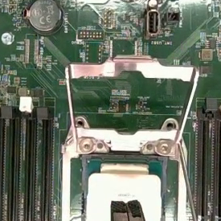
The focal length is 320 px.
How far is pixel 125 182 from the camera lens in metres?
0.191

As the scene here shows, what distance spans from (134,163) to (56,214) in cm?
5.8

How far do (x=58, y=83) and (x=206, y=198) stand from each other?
11.4cm

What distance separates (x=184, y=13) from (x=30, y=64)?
0.101 metres

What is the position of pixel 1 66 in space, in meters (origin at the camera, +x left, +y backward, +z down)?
(0.068, -0.196, -0.028)

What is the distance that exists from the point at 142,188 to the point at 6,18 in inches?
5.22

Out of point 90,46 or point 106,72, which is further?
point 90,46

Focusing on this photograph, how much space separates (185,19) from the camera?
194 mm

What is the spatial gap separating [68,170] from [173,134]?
6.7 centimetres

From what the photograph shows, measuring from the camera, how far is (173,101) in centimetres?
19.6

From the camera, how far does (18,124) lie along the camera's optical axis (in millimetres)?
193

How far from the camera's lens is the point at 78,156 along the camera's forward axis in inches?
7.76

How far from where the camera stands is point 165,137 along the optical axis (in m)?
0.194

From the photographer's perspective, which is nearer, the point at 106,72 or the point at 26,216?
the point at 106,72

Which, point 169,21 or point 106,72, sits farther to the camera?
point 169,21

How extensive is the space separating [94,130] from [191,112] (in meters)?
0.060

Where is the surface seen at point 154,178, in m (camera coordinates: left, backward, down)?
(-0.026, -0.191, 0.040)

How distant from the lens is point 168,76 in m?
0.147

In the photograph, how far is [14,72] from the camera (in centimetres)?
19.6

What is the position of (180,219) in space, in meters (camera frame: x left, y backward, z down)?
(-0.042, -0.199, 0.066)

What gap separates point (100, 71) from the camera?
143mm
